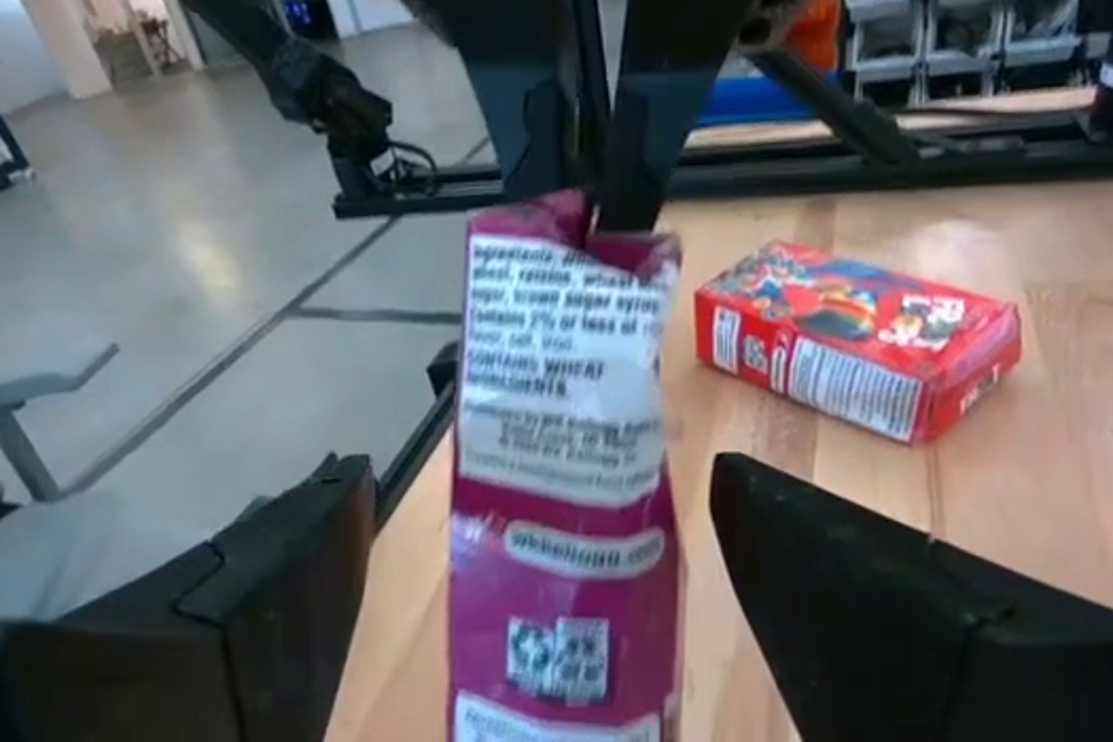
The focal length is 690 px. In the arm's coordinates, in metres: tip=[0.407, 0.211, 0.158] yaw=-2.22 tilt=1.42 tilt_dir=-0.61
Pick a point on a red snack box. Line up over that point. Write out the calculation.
Red snack box: pixel (855, 342)
Spot straight below the gripper: (540, 481)
Offset right in the picture ≈ 0.137 m
Offset up in the picture ≈ 0.183 m
Picture right, in the arm's axes = (cos(yaw), sin(yaw)) = (cos(-2.22), sin(-2.22)) = (-0.605, -0.797)
Picture up, in the arm's axes = (-sin(yaw), cos(yaw)) = (0.797, -0.605)
Move = offset right × picture right + offset up × picture up = 0.137 × (-0.605, -0.797) + 0.183 × (0.797, -0.605) = (0.063, -0.220) m
New position = tip + move = (0.407, 0.211) + (0.063, -0.220) = (0.470, -0.009) m
Distance to move = √(0.063² + (-0.220)²) = 0.229 m
Lined up before moving (within 0.02 m)? 0.229 ≥ 0.02, so no
